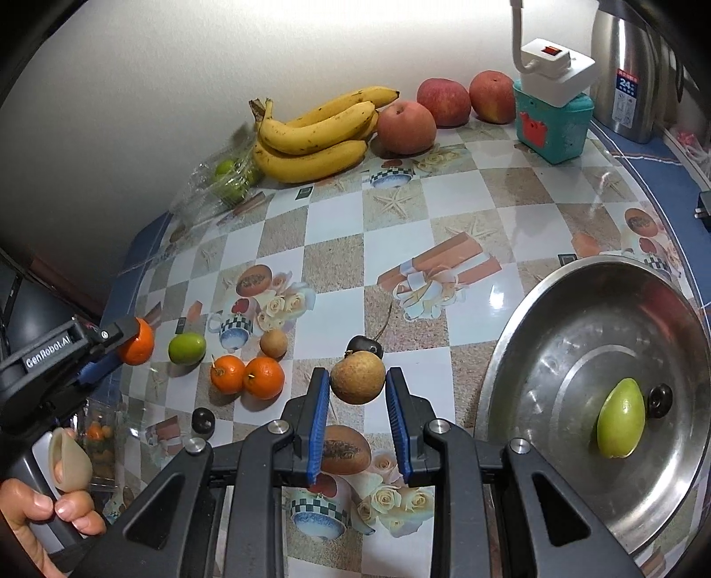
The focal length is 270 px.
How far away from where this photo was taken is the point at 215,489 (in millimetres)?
57

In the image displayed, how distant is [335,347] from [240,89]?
44.8 centimetres

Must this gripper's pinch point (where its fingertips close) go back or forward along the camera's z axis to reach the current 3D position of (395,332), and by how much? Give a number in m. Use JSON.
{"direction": "forward", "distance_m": 0.083}

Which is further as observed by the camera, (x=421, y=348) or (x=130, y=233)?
(x=130, y=233)

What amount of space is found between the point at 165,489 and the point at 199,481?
0.011 m

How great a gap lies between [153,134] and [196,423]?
55.7cm

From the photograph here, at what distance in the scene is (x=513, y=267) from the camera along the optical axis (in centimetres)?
19.5

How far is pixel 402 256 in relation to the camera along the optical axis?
9.39 inches

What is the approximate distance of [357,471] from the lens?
0.578 ft

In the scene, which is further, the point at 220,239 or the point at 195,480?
the point at 220,239

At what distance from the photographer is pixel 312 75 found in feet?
1.011

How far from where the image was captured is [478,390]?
17.2 centimetres

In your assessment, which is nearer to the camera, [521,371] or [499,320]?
[521,371]

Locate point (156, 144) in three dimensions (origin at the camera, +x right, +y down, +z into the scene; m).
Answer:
(-0.417, -0.340, 0.385)

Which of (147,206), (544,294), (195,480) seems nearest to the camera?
(195,480)

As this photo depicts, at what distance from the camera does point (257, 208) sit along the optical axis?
0.353 metres

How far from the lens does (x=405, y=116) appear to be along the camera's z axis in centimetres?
25.0

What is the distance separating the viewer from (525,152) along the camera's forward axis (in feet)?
0.784

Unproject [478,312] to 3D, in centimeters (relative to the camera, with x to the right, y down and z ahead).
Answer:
(9.5, 0.5, 19.4)

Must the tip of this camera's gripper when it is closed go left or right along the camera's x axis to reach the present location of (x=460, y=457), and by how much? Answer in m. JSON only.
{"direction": "right", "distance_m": 0.027}

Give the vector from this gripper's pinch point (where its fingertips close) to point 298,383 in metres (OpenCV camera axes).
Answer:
(-0.048, 0.030, 0.095)

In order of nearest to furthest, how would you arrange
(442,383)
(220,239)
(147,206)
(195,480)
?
(195,480)
(442,383)
(220,239)
(147,206)

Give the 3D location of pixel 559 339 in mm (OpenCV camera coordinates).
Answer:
(153, 25, 160)

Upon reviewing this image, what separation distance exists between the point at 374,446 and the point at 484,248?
7.19 inches

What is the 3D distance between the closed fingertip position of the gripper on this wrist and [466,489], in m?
0.084

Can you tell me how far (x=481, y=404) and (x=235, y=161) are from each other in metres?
0.513

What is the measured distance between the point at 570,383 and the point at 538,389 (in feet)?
0.090
